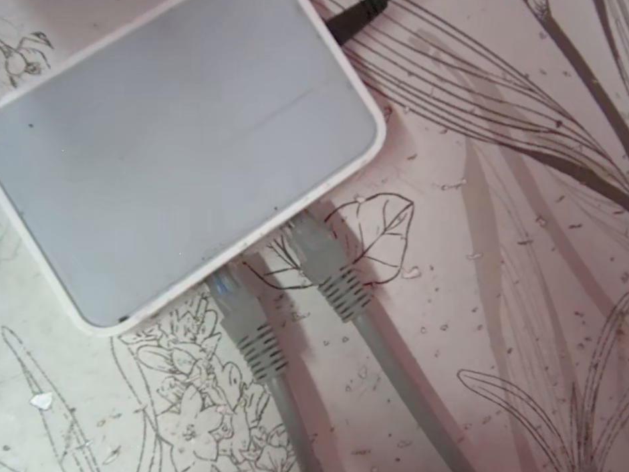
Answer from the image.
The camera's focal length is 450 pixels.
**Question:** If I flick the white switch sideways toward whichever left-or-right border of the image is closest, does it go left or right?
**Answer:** Left

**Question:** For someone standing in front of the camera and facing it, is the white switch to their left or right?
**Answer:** Right

